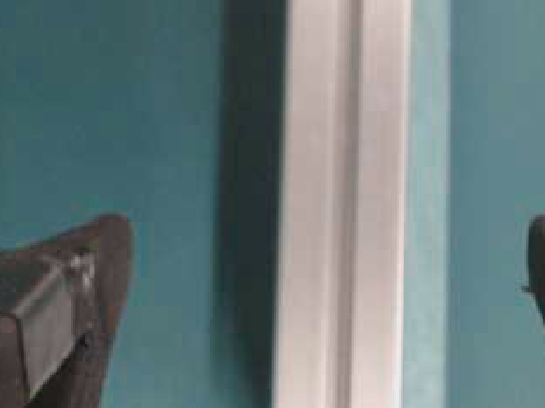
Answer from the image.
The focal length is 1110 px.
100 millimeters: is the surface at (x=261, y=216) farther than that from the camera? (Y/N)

Y.

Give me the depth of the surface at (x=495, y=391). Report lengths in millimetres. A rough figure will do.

294 millimeters.

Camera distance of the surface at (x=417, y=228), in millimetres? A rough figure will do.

302 millimeters.

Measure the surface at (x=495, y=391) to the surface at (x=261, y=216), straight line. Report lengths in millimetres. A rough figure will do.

79 millimeters.

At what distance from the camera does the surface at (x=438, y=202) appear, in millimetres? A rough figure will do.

303 millimeters.

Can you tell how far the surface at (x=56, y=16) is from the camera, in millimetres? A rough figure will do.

318 millimeters.

